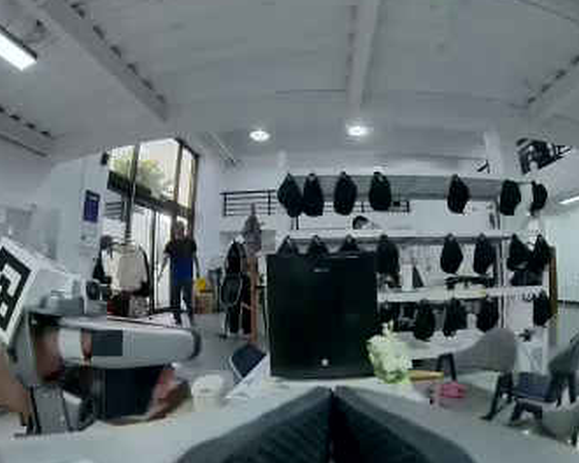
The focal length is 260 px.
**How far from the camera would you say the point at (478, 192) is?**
193 cm

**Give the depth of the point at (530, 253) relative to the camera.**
144 cm

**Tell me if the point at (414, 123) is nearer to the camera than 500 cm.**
yes

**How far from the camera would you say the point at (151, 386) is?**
20 cm

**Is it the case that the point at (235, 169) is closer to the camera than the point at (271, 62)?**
no

